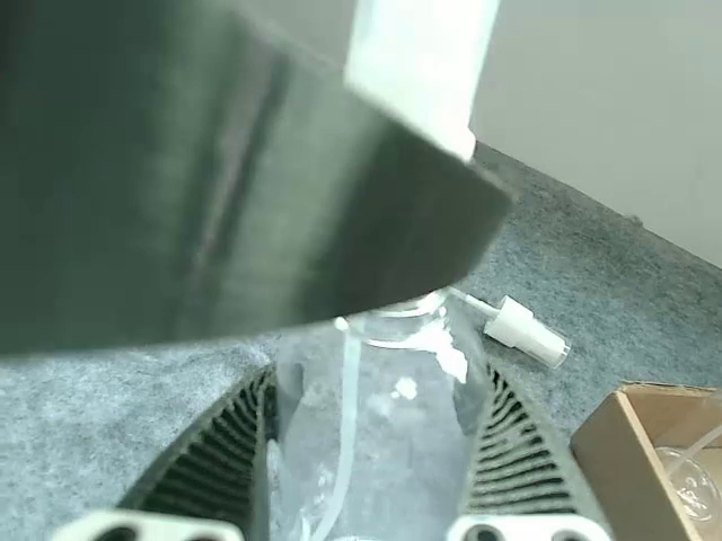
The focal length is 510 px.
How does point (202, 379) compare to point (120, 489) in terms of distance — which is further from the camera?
point (202, 379)

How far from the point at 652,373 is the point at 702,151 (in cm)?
18.3

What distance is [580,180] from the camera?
423 millimetres

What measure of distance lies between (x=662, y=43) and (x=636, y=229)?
135mm

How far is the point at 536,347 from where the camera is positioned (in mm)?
262

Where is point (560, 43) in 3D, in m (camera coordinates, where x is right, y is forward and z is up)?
(0.139, 0.382, 0.170)

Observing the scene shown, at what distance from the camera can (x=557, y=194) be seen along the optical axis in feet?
1.354

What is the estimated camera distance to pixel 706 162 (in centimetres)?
37.0

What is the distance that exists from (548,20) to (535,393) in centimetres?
28.0

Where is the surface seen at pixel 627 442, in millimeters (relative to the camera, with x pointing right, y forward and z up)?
(100, 201, -67)

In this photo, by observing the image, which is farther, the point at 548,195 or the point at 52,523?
the point at 548,195

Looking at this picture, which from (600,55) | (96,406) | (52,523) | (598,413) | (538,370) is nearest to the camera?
(52,523)

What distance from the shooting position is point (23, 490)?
165 millimetres

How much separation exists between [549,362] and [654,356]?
8.2 cm

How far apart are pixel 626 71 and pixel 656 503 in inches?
11.97

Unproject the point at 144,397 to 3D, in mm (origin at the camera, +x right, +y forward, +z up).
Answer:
(-89, 199, -49)

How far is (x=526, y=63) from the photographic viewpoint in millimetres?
400

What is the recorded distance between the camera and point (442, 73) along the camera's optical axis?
67 mm

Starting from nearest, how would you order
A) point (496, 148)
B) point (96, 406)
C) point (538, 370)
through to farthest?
point (96, 406), point (538, 370), point (496, 148)

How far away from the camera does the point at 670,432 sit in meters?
0.239

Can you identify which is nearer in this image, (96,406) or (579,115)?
(96,406)

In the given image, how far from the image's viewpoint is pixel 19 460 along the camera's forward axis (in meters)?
0.172

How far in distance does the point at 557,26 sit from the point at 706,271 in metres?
0.214
